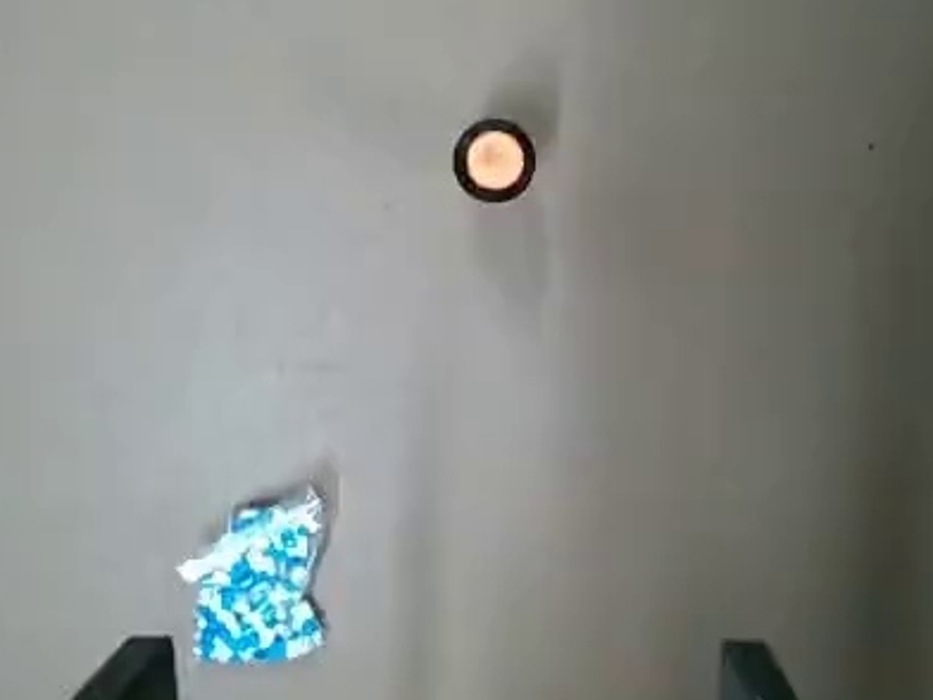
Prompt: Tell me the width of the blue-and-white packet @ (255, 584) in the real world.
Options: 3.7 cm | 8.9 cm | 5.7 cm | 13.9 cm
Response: 8.9 cm

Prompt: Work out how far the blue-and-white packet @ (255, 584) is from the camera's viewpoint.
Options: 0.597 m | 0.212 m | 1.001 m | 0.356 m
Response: 0.597 m

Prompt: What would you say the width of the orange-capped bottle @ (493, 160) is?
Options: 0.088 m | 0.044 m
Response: 0.044 m

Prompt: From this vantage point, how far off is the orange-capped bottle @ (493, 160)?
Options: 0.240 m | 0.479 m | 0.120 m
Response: 0.479 m

